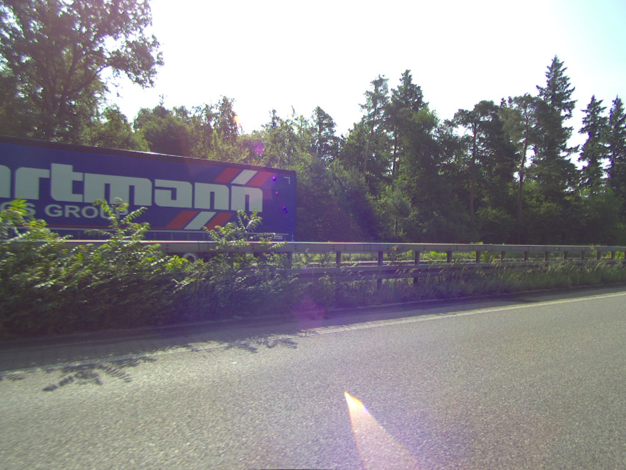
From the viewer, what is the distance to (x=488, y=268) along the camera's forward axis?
37.5 feet

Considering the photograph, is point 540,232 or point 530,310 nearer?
point 530,310

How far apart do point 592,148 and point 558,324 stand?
9079 cm

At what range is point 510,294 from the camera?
10.9m

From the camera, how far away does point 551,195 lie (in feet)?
213

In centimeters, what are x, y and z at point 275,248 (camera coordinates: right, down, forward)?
(-78, 27, 792)

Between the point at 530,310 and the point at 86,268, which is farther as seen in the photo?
the point at 530,310

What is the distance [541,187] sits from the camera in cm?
6307

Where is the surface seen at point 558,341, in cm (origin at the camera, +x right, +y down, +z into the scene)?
(366, 152, 591)

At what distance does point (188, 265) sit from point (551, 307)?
8.07 m

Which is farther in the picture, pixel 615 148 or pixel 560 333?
pixel 615 148

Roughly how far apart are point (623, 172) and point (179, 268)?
314ft

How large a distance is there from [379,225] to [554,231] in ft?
131

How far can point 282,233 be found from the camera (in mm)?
15489

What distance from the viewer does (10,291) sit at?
500 cm

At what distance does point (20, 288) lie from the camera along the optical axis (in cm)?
489

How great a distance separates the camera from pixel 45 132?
28.7m

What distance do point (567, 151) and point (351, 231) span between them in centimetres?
5028

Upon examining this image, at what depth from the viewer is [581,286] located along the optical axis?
42.8 ft

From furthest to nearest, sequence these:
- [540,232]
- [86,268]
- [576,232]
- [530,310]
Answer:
[576,232]
[540,232]
[530,310]
[86,268]

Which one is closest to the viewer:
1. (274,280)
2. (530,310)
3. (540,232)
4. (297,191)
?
(274,280)

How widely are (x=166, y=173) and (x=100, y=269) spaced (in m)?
7.92

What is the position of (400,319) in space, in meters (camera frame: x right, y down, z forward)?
(1.61, 1.50, 7.16)
